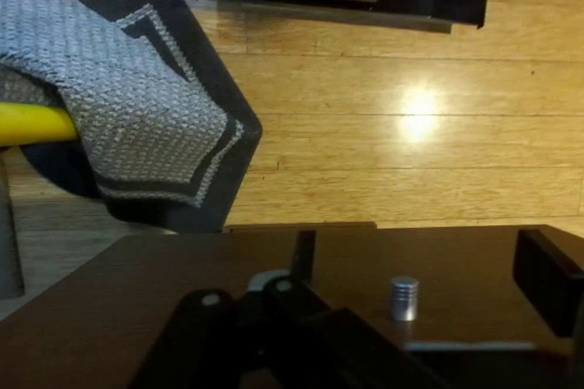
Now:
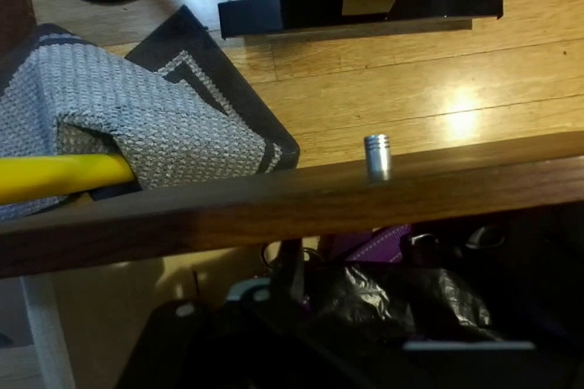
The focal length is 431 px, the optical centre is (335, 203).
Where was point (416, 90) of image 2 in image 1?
[388, 87]
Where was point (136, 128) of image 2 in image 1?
[87, 82]
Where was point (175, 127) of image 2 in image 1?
[131, 88]
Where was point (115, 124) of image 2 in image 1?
[62, 74]
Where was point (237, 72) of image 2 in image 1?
[205, 37]
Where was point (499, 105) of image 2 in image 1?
[465, 114]
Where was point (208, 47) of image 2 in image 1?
[176, 5]
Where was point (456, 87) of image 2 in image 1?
[427, 90]
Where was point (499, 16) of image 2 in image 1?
[479, 26]
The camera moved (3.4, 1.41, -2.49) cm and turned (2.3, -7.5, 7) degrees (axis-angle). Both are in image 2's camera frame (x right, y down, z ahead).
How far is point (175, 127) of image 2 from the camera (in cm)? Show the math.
Same point in image 1: (131, 88)
Lens distortion: small
With the camera's turn undone = (131, 88) rotated by (-2.3, 7.5, -7) degrees = (187, 133)
Shift in x = 187 - 175 = 12 px
Pixels from centre = 187 - 335 = -148 px
Depth = (focal length * move right - pixels from centre * move ahead) / shift = (431 * 3.4 - (-148) * (-2.49)) / 12 = (1465.4 - 368.52) / 12 = 1096.88 / 12 = 91.4 cm
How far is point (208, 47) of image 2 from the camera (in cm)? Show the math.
Same point in image 1: (176, 5)
Lens distortion: small
With the camera's turn undone = (176, 5) rotated by (-2.3, 7.5, -7) degrees = (219, 49)
Shift in x = 219 - 208 = 11 px
Pixels from centre = 219 - 335 = -116 px
Depth = (focal length * move right - pixels from centre * move ahead) / shift = (431 * 3.4 - (-116) * (-2.49)) / 11 = (1465.4 - 288.84) / 11 = 1176.56 / 11 = 107.0 cm
